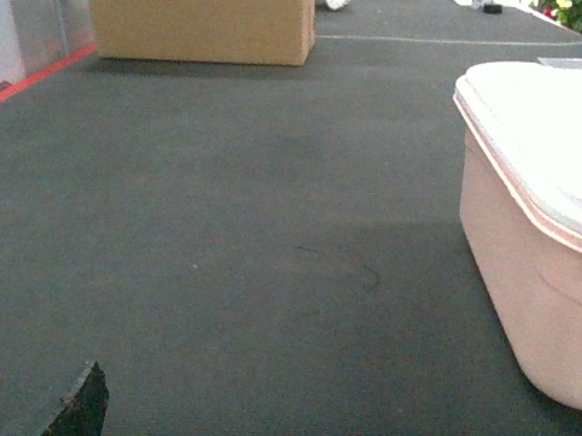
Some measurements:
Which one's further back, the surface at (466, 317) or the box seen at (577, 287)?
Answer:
The surface at (466, 317).
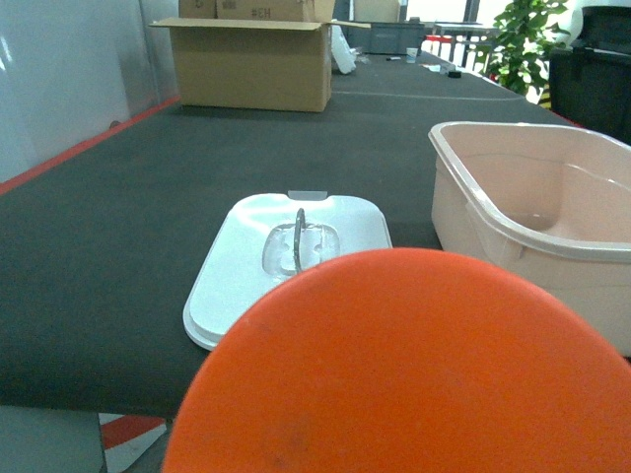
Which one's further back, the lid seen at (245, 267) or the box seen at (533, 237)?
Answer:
The lid.
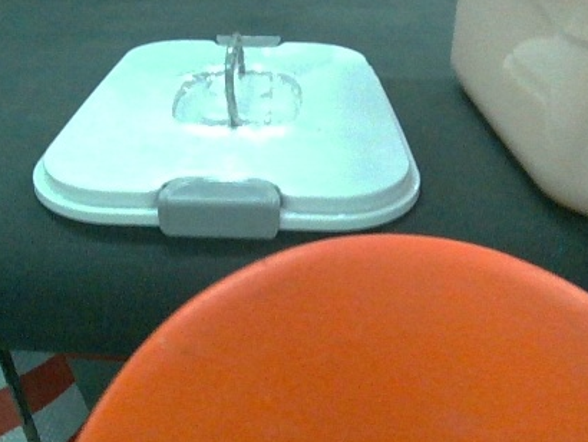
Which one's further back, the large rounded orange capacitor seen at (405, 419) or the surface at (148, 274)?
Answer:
The surface at (148, 274).
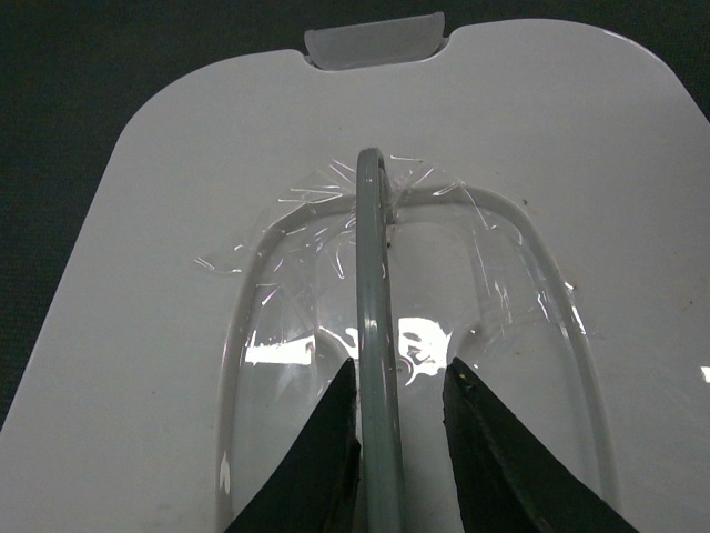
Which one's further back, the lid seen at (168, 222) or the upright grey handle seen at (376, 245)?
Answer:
The lid.
